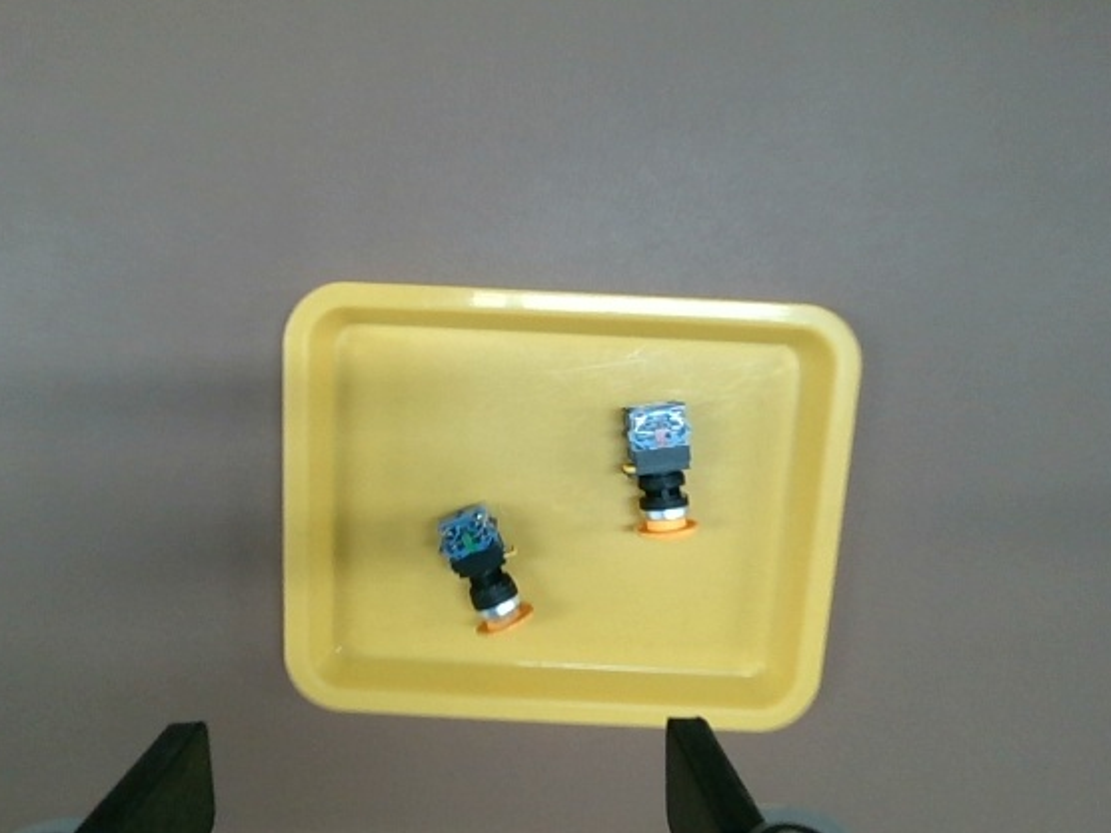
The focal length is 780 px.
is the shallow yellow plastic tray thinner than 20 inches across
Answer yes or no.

yes

